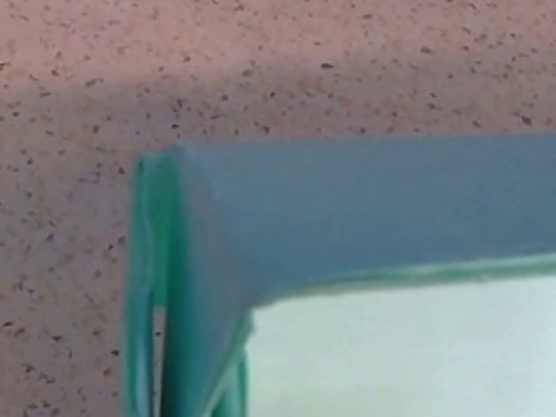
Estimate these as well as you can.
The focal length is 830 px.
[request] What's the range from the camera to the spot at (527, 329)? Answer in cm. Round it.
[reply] 13 cm
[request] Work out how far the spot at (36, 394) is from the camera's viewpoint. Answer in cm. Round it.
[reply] 21 cm
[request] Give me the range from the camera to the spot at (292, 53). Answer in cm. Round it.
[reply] 29 cm
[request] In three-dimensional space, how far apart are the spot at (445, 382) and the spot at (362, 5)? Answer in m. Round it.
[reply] 0.21 m
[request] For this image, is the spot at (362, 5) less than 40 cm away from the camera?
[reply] yes
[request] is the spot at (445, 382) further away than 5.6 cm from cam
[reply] yes
